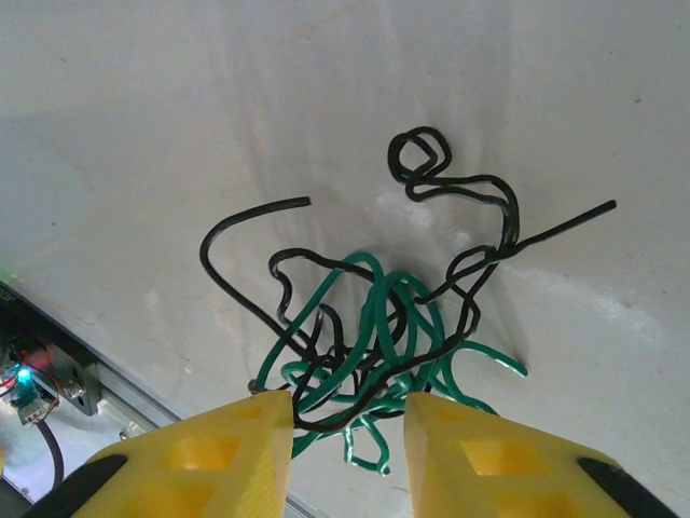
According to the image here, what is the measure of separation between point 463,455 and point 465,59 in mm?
83

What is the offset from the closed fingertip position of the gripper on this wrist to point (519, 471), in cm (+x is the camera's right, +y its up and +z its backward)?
(2.8, -0.1, 2.5)

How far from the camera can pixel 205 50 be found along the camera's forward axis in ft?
0.422

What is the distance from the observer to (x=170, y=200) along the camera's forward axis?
16.9 centimetres

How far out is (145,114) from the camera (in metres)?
0.154

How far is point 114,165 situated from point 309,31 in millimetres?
111

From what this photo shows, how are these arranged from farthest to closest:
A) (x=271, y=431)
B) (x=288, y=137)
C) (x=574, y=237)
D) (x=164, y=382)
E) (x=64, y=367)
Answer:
(x=64, y=367), (x=164, y=382), (x=288, y=137), (x=574, y=237), (x=271, y=431)

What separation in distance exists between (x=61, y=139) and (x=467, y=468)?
0.207 m

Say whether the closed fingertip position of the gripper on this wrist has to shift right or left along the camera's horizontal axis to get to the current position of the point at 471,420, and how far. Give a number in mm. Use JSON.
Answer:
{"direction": "right", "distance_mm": 22}

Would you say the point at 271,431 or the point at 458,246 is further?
the point at 458,246

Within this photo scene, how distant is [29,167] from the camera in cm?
21.1

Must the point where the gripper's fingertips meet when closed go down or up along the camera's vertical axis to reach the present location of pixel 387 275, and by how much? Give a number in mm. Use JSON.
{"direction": "up", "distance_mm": 29}

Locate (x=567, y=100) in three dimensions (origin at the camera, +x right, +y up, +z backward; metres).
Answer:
(0.048, 0.034, -0.090)

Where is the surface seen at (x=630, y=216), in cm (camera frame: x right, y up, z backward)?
(6.5, 1.0, -9.5)

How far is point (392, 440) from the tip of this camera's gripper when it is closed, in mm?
89

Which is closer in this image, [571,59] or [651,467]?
[571,59]

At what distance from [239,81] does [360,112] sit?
4.1 centimetres

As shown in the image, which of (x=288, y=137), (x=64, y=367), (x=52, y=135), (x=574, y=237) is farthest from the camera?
(x=64, y=367)

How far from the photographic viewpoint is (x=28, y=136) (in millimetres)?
198

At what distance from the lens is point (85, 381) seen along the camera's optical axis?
11.45 inches

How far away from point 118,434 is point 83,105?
0.853 ft

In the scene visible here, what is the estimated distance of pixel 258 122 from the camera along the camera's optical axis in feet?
0.432

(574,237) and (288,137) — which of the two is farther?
(288,137)

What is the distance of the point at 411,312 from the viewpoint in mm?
124

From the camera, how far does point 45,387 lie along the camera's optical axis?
0.333 m

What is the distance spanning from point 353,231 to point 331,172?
20 mm

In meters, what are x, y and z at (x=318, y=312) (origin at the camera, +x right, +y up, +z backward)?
(-0.009, -0.020, -0.156)
